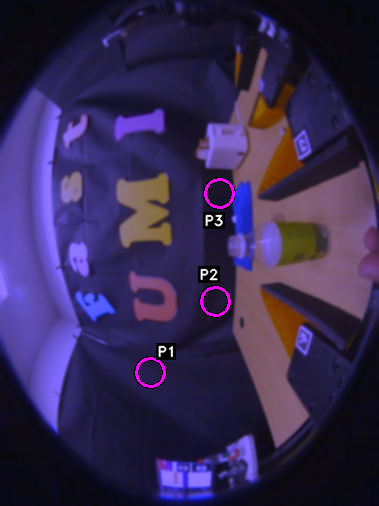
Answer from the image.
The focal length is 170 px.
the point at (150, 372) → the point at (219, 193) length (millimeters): 1032
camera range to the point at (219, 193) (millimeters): 691
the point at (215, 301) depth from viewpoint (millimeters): 799
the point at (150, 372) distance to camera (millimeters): 747
